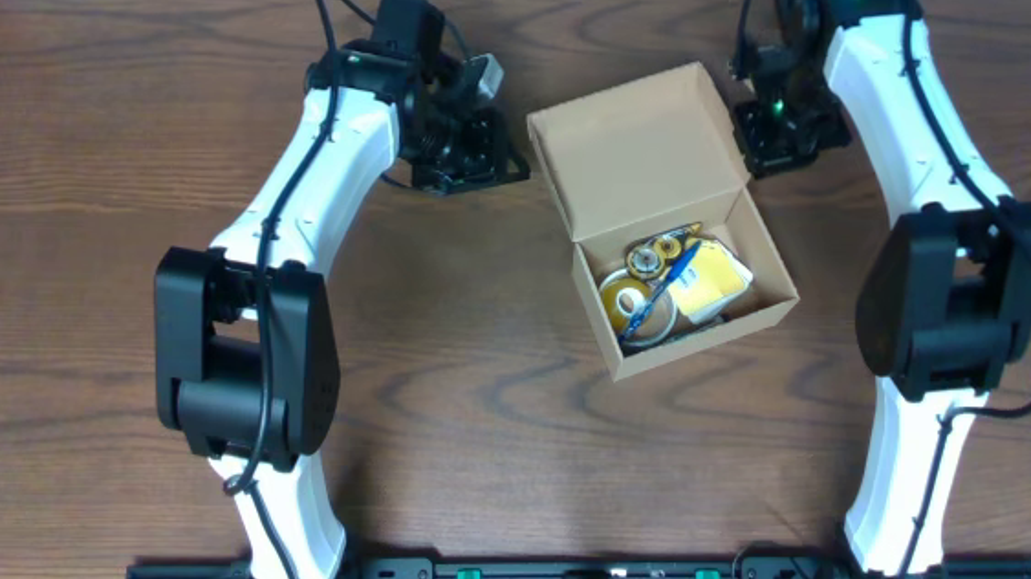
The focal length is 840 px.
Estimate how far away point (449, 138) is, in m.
0.742
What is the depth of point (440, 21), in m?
0.720
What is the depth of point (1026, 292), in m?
0.520
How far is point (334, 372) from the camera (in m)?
0.534
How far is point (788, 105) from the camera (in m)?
0.749
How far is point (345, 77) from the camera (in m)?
0.612
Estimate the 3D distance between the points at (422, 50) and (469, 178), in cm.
12.5
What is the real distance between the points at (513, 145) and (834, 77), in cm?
31.5
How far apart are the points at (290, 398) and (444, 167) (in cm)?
32.6
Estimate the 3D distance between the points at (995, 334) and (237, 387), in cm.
47.5
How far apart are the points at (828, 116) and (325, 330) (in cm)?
48.6
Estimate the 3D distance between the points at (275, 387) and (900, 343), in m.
0.385
